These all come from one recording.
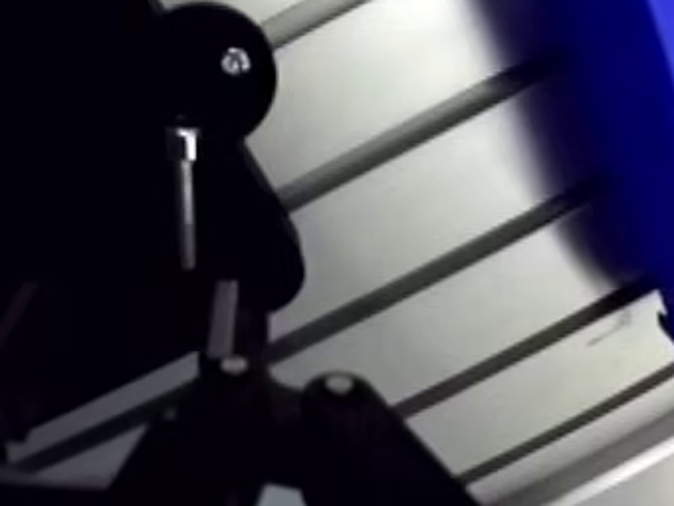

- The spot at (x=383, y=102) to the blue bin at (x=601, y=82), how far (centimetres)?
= 6.9
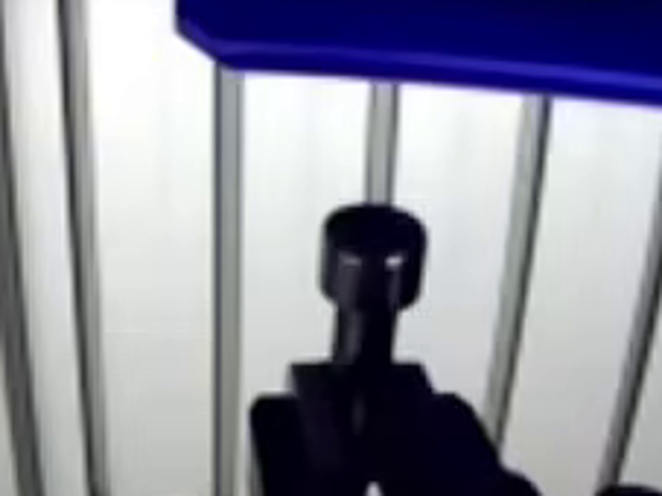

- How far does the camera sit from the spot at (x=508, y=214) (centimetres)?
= 37.3
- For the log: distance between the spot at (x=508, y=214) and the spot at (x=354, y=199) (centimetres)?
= 5.2
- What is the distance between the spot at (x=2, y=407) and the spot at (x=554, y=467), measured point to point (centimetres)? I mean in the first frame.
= 25.9
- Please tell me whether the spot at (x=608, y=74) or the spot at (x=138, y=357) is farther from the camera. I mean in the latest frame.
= spot at (x=138, y=357)
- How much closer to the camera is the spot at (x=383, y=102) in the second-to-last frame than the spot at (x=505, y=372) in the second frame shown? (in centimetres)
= 16.7
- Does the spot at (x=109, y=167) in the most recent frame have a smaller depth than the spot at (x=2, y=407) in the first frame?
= no
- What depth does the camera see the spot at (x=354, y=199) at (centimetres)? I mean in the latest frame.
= 37.1
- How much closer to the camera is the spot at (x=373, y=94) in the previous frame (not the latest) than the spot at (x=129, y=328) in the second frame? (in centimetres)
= 15.6
